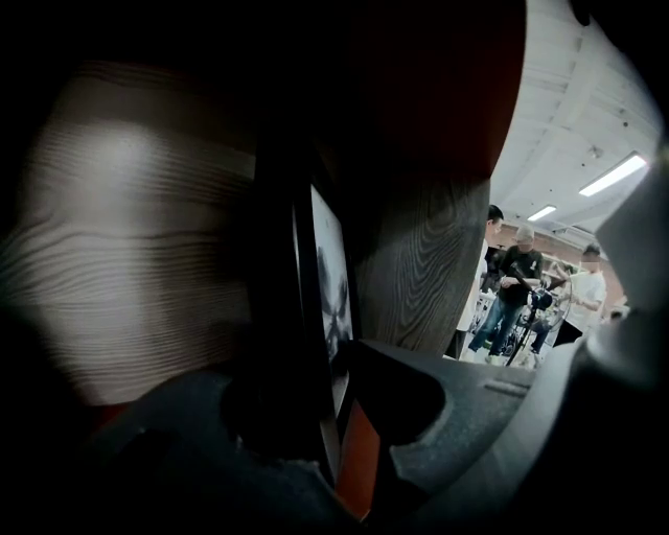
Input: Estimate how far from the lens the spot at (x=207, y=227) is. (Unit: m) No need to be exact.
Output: That's 0.07m.
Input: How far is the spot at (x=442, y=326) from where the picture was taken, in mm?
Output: Close to 130mm.
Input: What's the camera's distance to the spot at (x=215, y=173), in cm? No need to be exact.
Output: Estimated at 7cm.
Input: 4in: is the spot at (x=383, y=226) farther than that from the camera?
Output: Yep.
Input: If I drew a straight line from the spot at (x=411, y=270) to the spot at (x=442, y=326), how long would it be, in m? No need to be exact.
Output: Best guess: 0.06m.
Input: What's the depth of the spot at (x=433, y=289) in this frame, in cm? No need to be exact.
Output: About 14cm.
